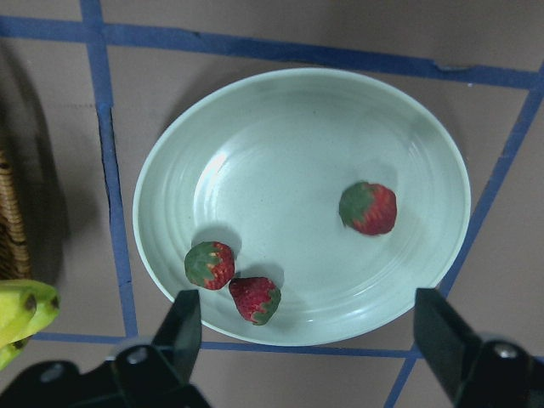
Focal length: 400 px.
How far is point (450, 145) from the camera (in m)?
0.208
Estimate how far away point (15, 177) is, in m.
0.239
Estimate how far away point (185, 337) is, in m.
0.122
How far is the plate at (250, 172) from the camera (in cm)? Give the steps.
Actual span ≈ 19.2 cm
Edges: (133, 206), (469, 206)
Apparent span = 469 - 133 = 336 px
Depth = focal length × actual span / apparent span = 400 × 19.2 / 336 = 22.9 cm
